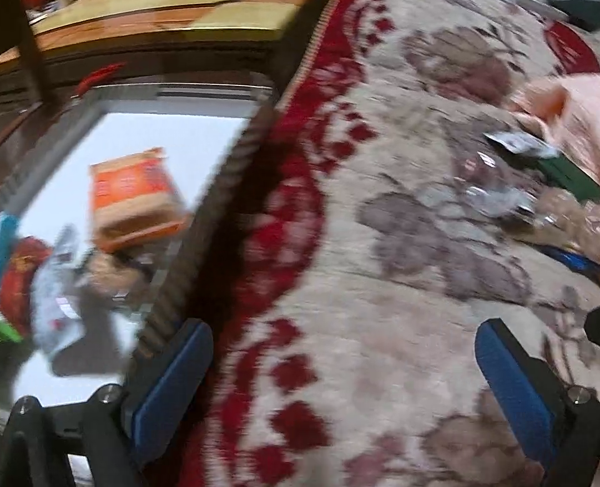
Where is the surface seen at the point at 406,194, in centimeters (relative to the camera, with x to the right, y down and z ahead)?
(8.8, -4.1, 27.2)

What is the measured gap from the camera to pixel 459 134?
0.332m

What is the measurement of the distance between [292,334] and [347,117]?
23.5cm

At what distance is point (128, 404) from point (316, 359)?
0.457ft

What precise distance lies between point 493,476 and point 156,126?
406mm

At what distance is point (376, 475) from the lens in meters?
0.154

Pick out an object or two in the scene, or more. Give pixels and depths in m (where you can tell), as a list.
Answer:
- orange packet (132, 194): 0.203 m
- dark green packet (571, 173): 0.273 m
- patterned box (169, 287): 0.180 m
- floral blanket (376, 232): 0.243 m
- red packet (23, 282)

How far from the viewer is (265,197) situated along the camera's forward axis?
11.12 inches

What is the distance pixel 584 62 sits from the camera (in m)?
0.367

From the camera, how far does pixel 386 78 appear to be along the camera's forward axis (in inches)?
16.26

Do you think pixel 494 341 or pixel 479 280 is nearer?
pixel 494 341

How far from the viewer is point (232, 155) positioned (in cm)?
23.5

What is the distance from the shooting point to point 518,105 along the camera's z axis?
15.14 inches

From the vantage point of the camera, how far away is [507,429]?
0.161 m

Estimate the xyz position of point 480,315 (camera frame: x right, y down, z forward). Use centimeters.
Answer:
(12.2, 5.1, 20.8)

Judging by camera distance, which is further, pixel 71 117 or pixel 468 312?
pixel 71 117

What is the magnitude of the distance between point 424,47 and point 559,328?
398 millimetres

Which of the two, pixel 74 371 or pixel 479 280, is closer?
pixel 74 371
